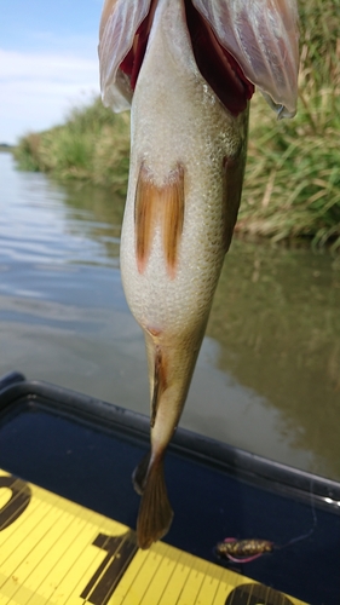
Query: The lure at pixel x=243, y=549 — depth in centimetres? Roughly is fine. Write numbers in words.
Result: Sixty-three centimetres
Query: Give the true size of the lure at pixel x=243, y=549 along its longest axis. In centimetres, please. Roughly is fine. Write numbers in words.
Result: Five centimetres
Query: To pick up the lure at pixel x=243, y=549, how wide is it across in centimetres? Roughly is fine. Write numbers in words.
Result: Two centimetres
